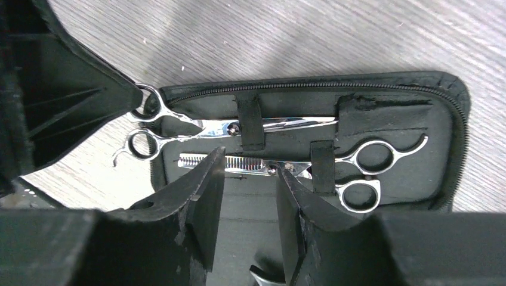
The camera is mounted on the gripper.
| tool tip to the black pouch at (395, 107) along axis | 4.1 cm |
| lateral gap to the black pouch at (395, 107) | 9.3 cm to the right |
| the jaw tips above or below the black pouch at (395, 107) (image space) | below |
